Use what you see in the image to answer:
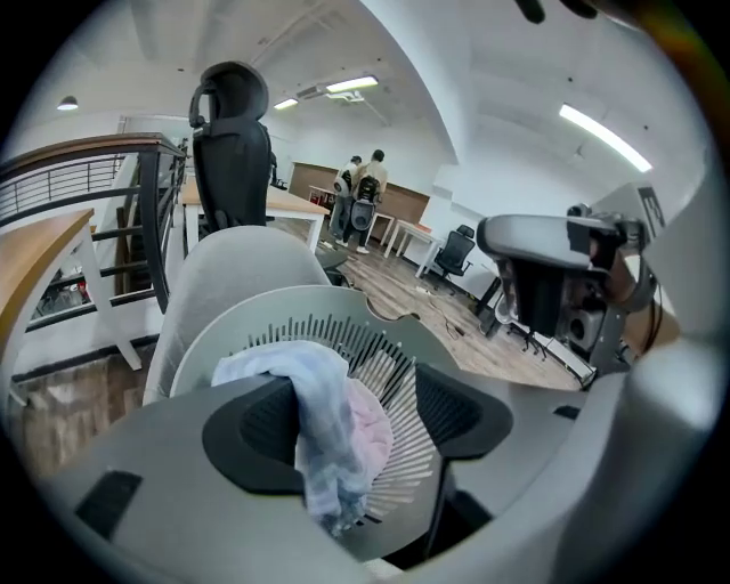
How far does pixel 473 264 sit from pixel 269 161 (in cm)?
328.9

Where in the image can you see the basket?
[264,314]

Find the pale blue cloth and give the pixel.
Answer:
(325, 421)

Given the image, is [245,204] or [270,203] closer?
[245,204]

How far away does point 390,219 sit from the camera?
3451 mm

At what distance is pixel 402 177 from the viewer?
308.9 centimetres

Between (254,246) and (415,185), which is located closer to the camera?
(254,246)

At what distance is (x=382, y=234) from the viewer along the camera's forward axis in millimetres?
3641

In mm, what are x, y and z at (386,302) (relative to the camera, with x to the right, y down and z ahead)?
(234, 154, 1738)

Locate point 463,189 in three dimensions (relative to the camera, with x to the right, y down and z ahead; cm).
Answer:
(178.4, -174.2, 255.8)

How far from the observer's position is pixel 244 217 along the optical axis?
36.6cm

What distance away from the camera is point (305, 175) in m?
4.423

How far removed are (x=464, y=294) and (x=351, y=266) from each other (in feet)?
7.051

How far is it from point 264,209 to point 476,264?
327.4 centimetres

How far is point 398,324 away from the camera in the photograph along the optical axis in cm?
32.3

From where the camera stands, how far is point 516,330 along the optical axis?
2.389 metres

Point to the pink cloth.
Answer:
(367,428)

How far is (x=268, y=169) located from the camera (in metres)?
0.288

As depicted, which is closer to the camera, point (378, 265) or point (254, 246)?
point (254, 246)

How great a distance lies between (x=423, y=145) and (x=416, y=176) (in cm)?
66.5
